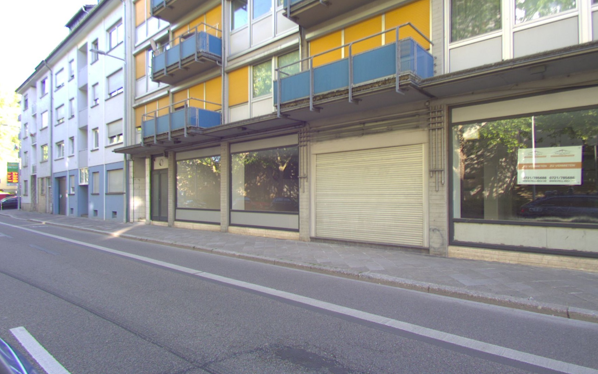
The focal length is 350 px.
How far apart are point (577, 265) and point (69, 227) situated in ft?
69.5

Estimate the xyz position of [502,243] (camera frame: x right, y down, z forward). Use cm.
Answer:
(422, 114, 724)

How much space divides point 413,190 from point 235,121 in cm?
727

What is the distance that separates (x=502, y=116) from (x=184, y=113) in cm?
979

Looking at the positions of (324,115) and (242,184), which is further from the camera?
(242,184)

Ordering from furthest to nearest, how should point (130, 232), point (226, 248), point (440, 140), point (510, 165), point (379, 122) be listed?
point (130, 232) > point (510, 165) > point (226, 248) > point (379, 122) > point (440, 140)

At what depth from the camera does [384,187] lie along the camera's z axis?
8.95 m

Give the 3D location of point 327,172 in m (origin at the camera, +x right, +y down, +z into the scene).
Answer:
(0.84, -0.40, 10.11)

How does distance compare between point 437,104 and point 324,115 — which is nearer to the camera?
point 437,104

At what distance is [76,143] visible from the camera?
24545 mm

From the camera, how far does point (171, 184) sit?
51.7 ft

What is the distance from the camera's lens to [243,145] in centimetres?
1263

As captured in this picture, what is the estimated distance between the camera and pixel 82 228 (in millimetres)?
17349

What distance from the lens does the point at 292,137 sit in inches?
436

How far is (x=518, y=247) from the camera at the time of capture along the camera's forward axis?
23.1 feet

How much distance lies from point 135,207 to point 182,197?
413 cm

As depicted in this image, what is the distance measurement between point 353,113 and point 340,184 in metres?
1.92

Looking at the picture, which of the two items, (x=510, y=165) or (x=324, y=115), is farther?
(x=510, y=165)

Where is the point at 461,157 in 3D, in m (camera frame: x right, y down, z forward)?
(3.86, -0.69, 8.31)

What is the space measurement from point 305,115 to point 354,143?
5.12 ft

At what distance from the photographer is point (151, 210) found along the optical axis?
673 inches

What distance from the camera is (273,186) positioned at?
2060cm

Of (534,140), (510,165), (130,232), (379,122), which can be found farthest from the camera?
(130,232)
